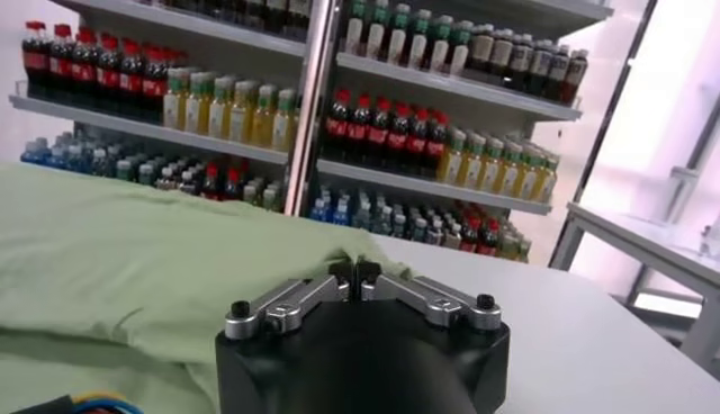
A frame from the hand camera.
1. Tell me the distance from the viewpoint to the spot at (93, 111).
1.20 metres.
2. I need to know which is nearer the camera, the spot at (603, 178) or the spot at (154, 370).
The spot at (154, 370).
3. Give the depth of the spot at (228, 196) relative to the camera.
1.32 metres.
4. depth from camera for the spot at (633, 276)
2.21 metres.
